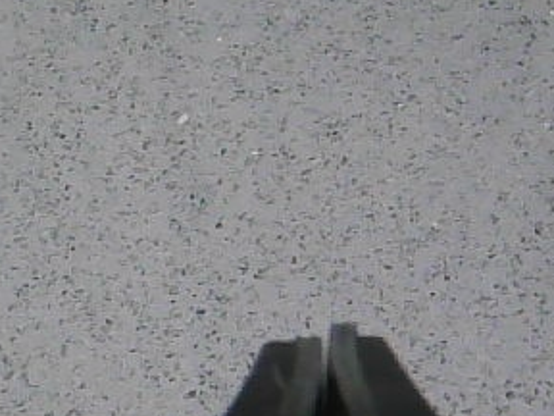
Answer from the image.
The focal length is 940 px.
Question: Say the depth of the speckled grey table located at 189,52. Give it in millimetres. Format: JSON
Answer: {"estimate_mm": 395}

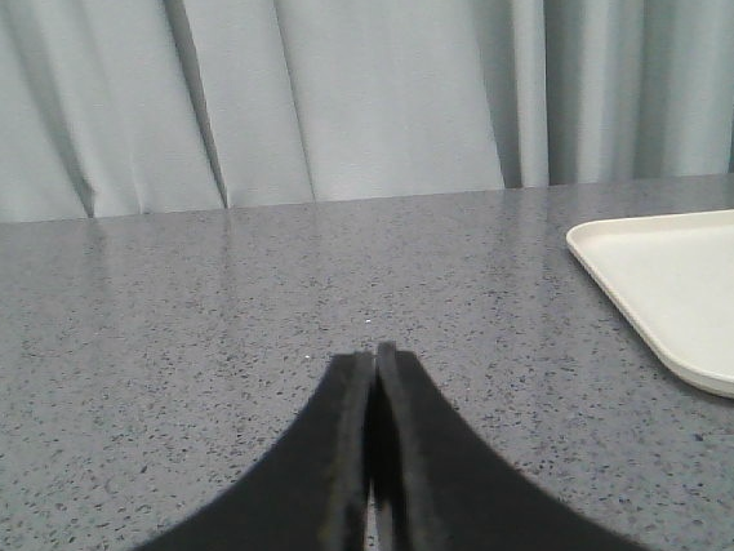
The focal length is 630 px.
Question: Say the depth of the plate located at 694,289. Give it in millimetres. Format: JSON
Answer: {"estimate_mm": 366}

